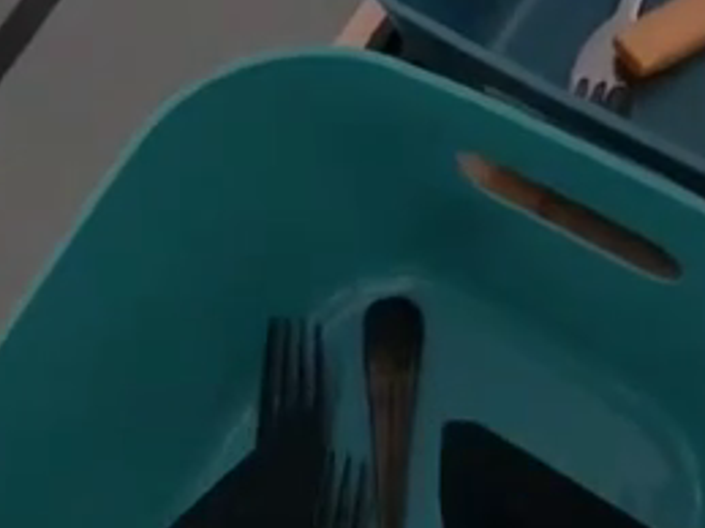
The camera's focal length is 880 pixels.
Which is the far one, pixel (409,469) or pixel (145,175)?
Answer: Pixel (409,469)
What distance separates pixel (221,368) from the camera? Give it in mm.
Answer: Approx. 288 millimeters
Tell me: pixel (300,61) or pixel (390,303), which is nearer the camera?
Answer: Pixel (300,61)
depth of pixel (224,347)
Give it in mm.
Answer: Approx. 284 millimeters
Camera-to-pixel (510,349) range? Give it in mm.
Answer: Approx. 294 millimeters
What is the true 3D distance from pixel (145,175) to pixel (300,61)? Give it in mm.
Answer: Approx. 47 millimeters
